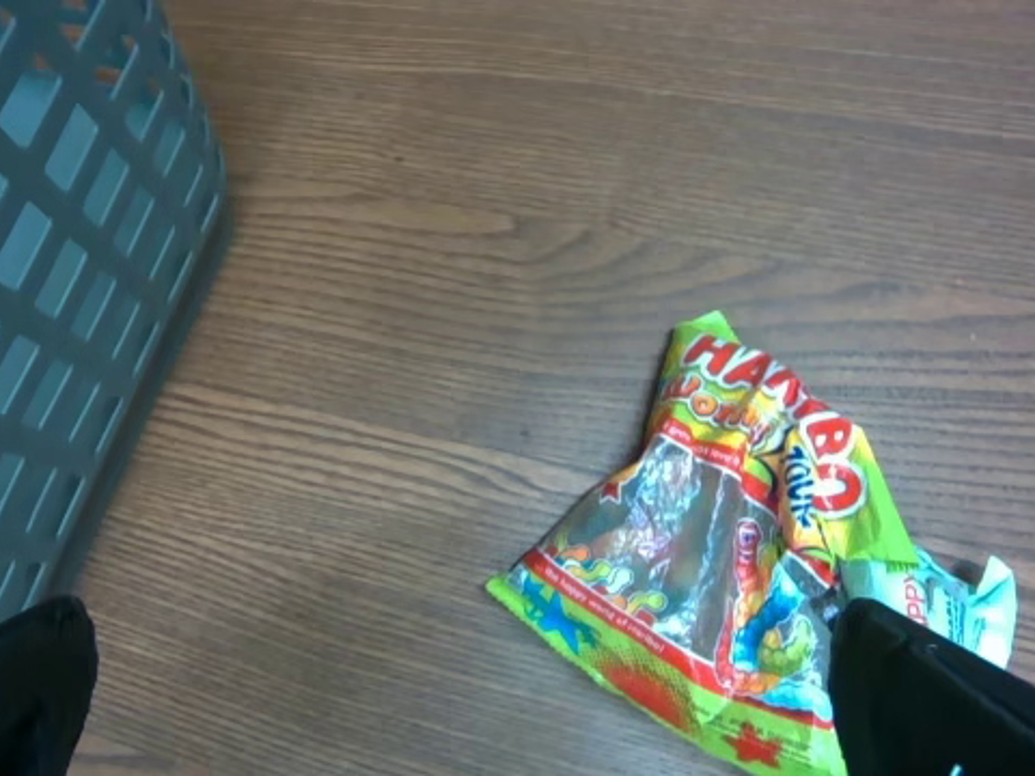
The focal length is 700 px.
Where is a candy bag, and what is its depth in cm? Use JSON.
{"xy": [673, 585], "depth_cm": 26.7}
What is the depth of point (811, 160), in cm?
35.7
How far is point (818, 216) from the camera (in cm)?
34.7
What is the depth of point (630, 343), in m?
0.335
